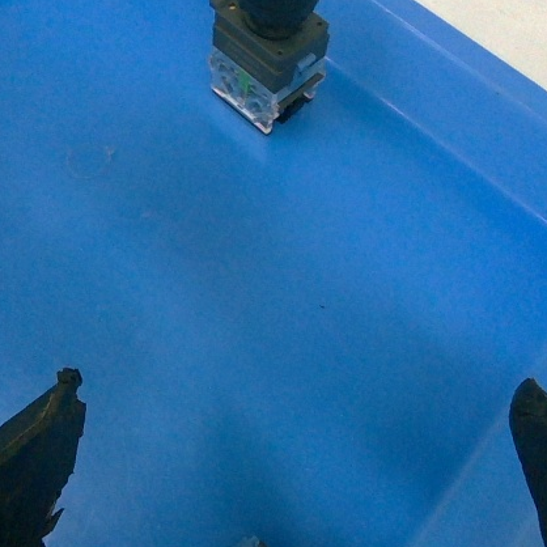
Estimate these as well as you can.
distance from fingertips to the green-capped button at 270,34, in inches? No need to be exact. around 5 in
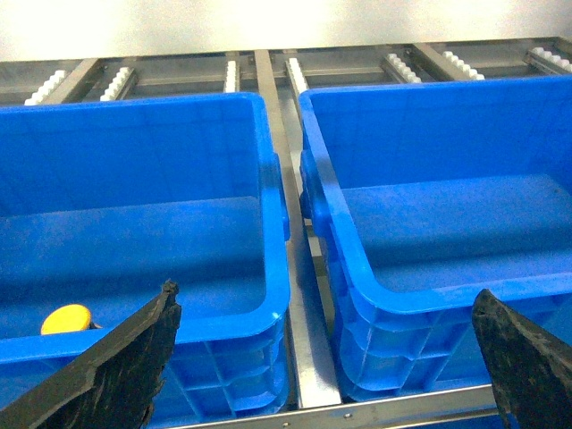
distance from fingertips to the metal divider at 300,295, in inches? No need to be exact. around 12 in
